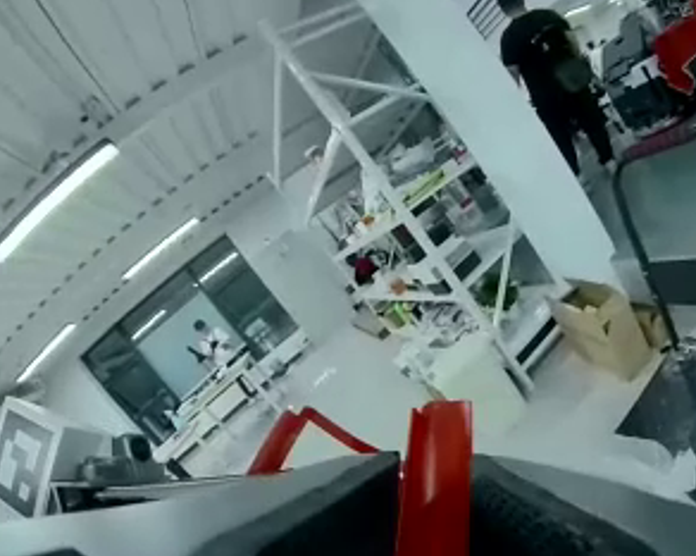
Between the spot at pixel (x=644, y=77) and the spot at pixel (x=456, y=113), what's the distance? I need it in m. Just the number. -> 2.24
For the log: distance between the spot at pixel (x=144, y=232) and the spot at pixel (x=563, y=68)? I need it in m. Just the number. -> 5.07
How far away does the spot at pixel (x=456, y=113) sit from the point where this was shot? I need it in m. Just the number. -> 1.39
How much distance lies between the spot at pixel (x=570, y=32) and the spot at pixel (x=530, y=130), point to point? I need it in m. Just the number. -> 1.72
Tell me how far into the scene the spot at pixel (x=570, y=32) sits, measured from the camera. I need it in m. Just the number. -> 2.07
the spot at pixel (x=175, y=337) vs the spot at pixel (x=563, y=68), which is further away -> spot at pixel (x=175, y=337)
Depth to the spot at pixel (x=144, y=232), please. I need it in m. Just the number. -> 4.72
